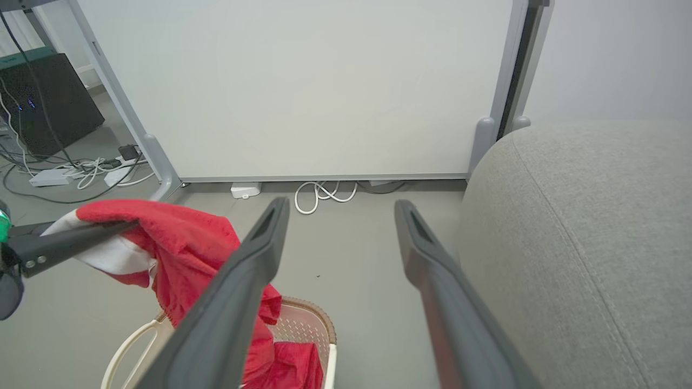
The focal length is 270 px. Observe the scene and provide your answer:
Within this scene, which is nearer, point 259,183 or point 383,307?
point 383,307

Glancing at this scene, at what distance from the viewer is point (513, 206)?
293 millimetres

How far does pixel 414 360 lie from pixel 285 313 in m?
0.243

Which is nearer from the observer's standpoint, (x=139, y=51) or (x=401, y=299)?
(x=401, y=299)

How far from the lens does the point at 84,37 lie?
2.009 feet

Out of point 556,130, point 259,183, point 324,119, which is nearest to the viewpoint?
point 556,130

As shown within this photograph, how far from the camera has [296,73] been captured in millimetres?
616

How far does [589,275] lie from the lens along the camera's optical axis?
19.0 centimetres

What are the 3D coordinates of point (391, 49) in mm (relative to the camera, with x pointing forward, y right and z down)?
(561, 104, -310)

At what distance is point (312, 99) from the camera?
653mm

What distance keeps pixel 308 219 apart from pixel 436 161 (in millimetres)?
393

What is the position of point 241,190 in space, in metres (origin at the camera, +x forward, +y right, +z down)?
(0.875, -0.337, -0.008)

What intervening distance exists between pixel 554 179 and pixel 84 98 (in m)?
2.437

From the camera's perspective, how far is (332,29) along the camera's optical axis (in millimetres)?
550

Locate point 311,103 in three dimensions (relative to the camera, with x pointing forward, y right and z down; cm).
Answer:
(65.9, -8.0, -22.6)

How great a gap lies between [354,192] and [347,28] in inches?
17.67

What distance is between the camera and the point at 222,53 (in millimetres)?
608

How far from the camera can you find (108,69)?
0.666m

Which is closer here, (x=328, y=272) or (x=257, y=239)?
(x=257, y=239)

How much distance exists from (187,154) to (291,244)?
450 mm

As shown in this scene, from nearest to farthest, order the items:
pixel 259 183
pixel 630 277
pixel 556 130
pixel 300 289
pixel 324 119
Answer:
pixel 630 277 < pixel 556 130 < pixel 300 289 < pixel 324 119 < pixel 259 183

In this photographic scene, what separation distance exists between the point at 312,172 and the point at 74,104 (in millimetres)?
1855

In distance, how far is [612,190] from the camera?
229 millimetres
